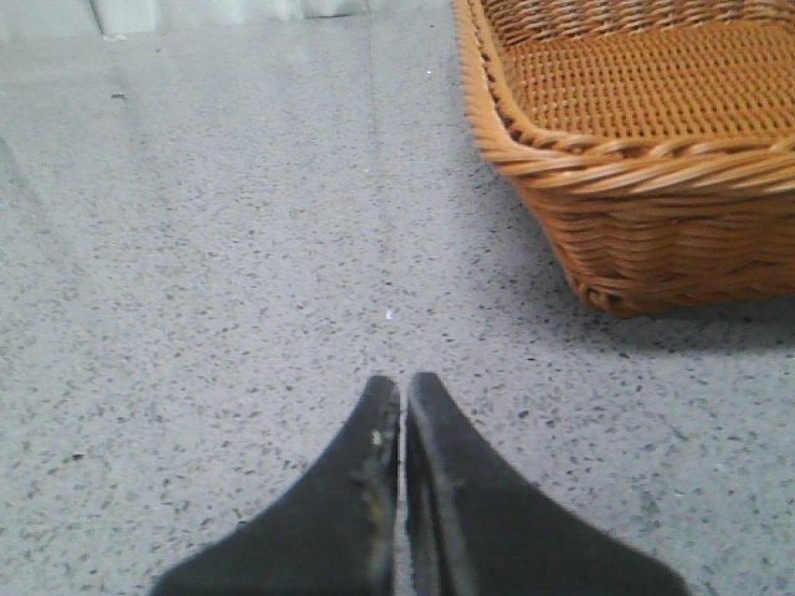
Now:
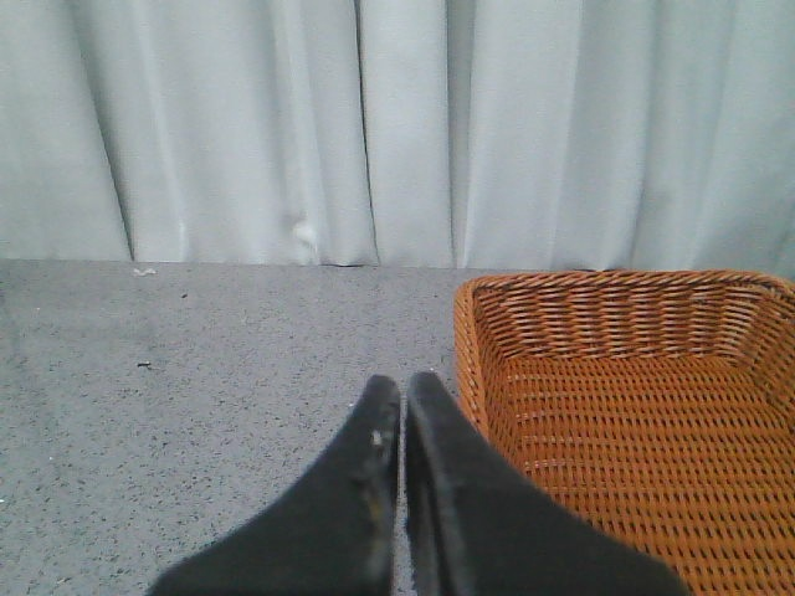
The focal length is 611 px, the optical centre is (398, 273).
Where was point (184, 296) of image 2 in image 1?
[158, 51]
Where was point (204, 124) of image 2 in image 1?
out of view
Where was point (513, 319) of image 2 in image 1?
[517, 1]
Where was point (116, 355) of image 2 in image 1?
[88, 94]
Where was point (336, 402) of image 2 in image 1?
[325, 104]
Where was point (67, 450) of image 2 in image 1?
[41, 156]
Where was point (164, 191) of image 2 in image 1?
out of view
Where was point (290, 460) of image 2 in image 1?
[277, 143]
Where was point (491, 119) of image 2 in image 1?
out of view
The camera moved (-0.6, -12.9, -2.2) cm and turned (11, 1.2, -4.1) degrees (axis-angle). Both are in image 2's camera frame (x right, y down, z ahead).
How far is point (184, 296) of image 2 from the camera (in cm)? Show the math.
Same point in image 1: (158, 51)
Lens distortion: small
Corrected for the turn = (158, 51) rotated by (-11, -1.2, 4.1) degrees = (168, 159)
Shift in y = 159 - 296 = -137 px
Pixels from centre = 159 - 273 = -114 px
Depth = (focal length * move down - pixels from centre * move ahead) / shift = (611 * (-12.9) - (-114) * (-2.2)) / (-137) = (-7881.9 - 250.8) / (-137) = -8132.7 / (-137) = 59.4 cm
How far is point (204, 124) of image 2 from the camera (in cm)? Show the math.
Same point in image 1: out of view, so can't triangulate
Depth by eye ≈ 61.2 cm
